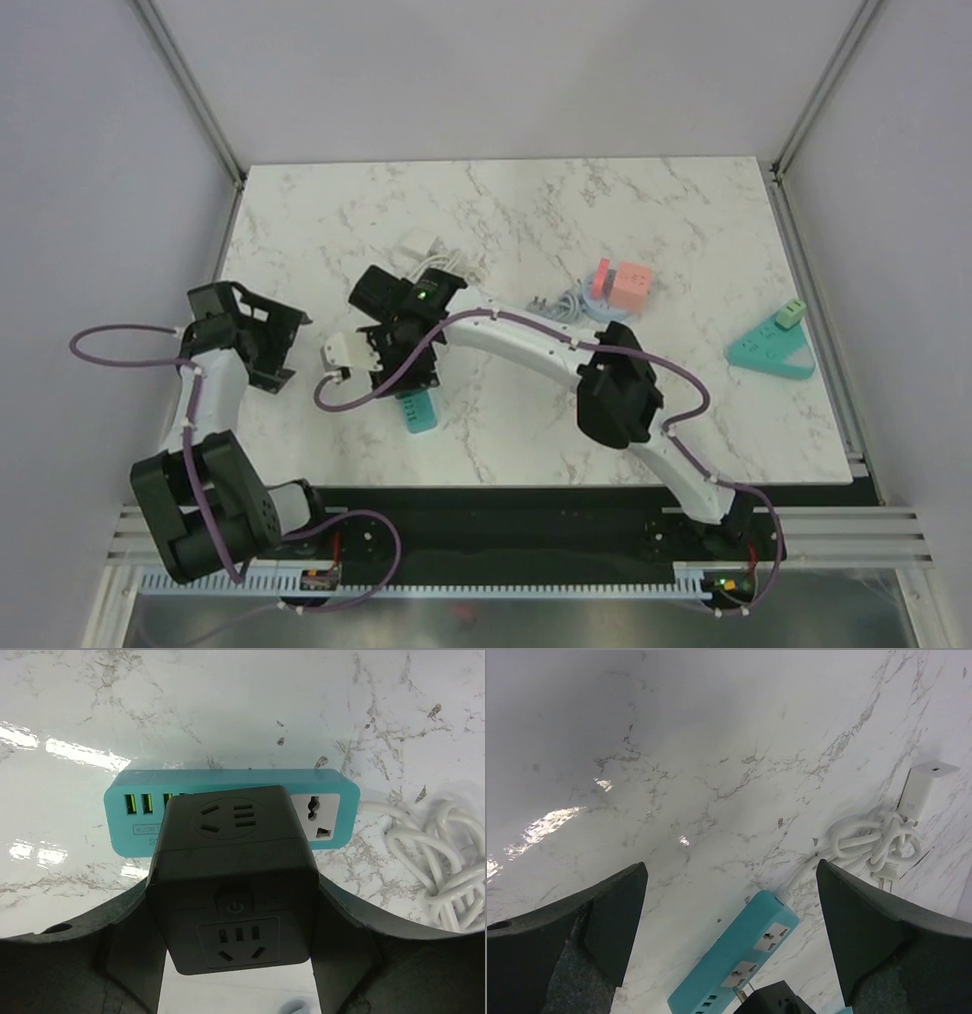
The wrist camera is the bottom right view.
How far sideways must you move the gripper to be aligned with the boxy white charger seen at [923, 791], in mm? Positive means left. -213
Still short of the boxy white charger seen at [923, 791] after the jaws advance 300 mm straight ahead? no
